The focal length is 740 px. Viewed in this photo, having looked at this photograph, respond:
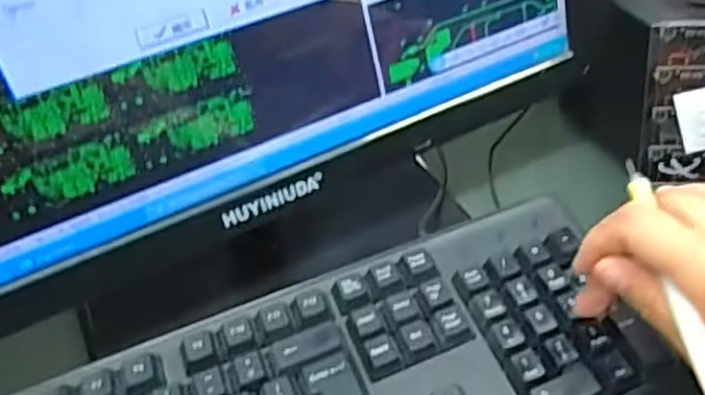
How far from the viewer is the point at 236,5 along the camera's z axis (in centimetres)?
35.8

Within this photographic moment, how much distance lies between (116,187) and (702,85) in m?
0.307

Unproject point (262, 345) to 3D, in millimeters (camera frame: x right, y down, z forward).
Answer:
(-42, 72, 383)

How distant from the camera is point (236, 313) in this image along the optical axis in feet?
1.305

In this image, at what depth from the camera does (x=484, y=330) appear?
374 mm

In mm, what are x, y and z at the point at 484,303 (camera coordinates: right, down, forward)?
(70, 54, 382)

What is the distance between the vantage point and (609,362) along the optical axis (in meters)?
0.353

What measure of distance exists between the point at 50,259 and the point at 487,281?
0.215m

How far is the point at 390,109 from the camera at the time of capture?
41.9cm

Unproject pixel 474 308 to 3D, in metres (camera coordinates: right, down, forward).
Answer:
(0.064, 0.057, 0.382)

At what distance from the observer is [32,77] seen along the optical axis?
1.105ft

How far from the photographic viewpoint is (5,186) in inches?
14.00

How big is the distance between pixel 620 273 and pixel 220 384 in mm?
194

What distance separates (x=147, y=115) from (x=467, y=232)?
18.2 centimetres

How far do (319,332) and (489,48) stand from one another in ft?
0.615

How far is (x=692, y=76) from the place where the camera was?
378 mm

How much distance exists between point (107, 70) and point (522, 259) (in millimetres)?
227

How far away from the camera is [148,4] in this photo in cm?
34.2
